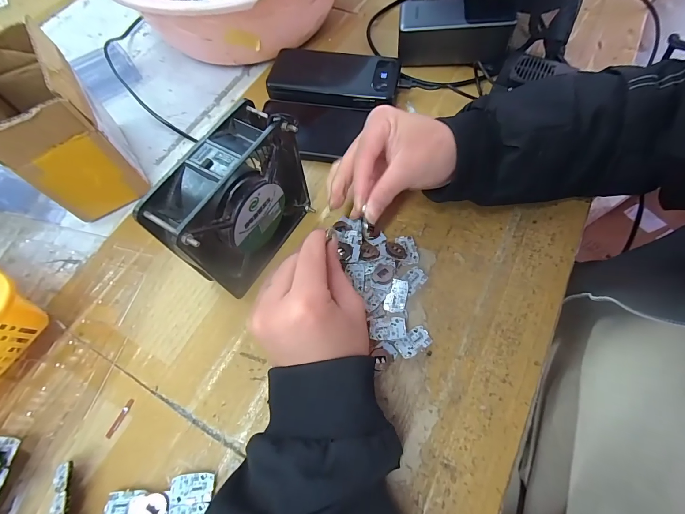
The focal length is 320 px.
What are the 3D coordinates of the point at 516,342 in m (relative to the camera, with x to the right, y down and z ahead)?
(0.145, 0.071, 0.266)

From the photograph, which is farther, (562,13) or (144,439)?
(562,13)

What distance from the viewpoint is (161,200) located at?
207 mm

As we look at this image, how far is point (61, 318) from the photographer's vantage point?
11.32 inches

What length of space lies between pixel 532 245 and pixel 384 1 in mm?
432

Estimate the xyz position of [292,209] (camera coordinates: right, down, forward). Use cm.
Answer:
(-4.7, -4.5, 30.1)

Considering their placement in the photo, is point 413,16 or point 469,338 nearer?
point 469,338

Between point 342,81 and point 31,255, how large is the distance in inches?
14.98

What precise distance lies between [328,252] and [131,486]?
225 mm

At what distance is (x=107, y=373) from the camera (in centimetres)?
26.8

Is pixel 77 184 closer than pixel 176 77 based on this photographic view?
Yes

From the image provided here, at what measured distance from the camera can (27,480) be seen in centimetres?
23.3

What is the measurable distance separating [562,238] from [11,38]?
1.784ft

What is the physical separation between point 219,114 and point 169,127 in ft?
0.200

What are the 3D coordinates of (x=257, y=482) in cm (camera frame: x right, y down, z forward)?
(-4.8, 12.7, 17.8)

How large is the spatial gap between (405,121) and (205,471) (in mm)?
306

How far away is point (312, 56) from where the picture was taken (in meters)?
0.391

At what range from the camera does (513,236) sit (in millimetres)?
309

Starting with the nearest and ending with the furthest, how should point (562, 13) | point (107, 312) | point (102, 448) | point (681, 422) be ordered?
1. point (681, 422)
2. point (102, 448)
3. point (107, 312)
4. point (562, 13)

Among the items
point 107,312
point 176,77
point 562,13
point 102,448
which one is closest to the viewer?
point 102,448

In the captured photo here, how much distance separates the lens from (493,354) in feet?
0.864

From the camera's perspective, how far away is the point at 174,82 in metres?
0.429

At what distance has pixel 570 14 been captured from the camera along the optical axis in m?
0.346
